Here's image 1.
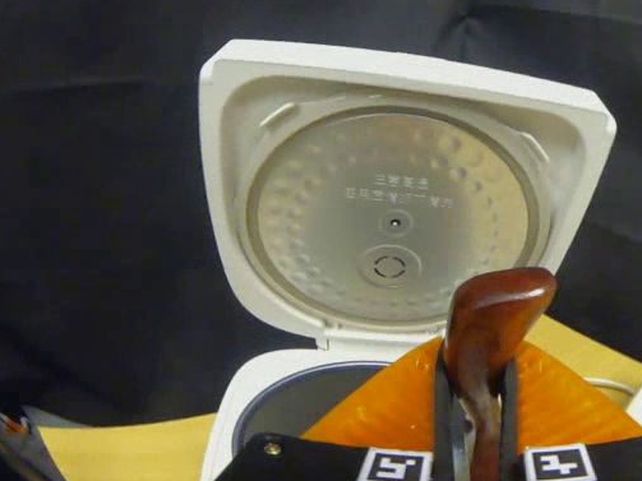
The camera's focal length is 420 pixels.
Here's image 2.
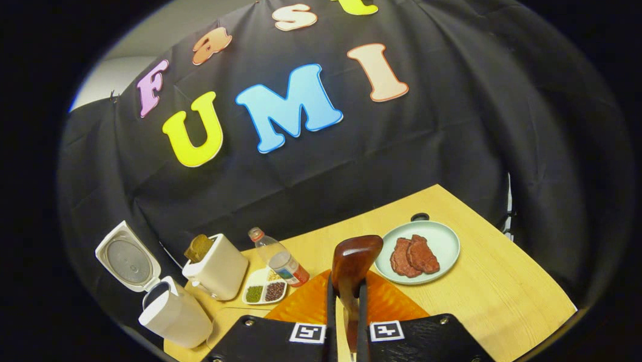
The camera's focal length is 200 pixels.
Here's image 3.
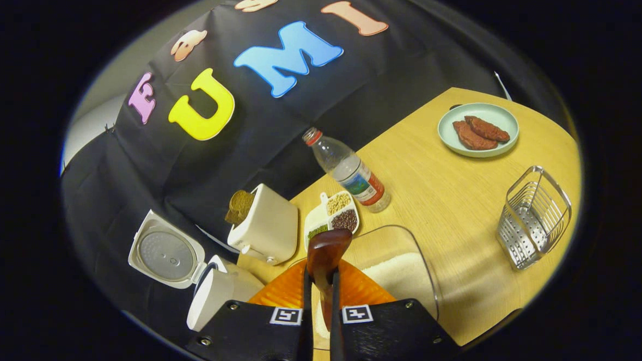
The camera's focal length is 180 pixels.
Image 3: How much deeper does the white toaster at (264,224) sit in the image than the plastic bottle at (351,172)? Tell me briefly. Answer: Something like 12.0cm.
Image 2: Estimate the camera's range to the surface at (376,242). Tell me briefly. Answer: Roughly 9.5cm from the viewpoint.
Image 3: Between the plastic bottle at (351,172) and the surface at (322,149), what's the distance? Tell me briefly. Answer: About 6.7cm.
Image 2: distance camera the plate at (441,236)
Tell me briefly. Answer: Maybe 39.0cm.
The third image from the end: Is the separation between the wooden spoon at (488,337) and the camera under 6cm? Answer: no
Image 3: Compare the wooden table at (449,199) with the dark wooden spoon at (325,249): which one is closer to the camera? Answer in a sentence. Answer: The closer one is the dark wooden spoon.
